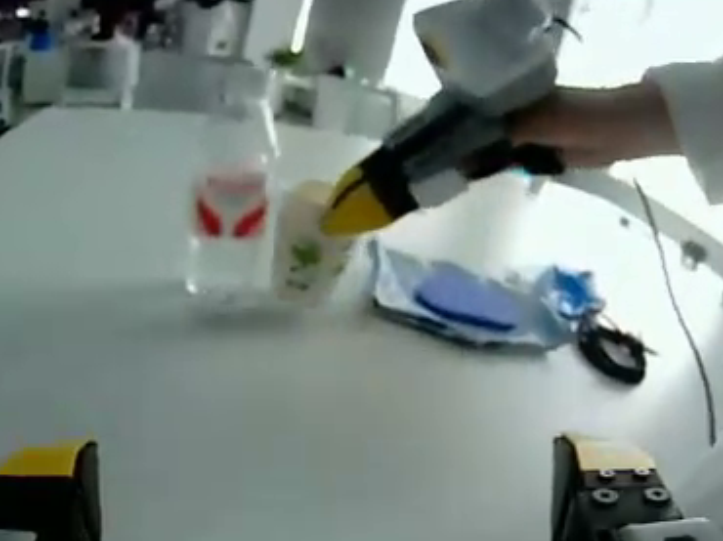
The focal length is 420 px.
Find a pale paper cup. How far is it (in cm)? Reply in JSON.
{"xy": [309, 260], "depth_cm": 29.4}
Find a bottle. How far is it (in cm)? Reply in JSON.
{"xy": [241, 139], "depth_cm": 24.8}
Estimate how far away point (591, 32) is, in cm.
203.8
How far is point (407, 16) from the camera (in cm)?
386.4
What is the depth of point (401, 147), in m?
0.256
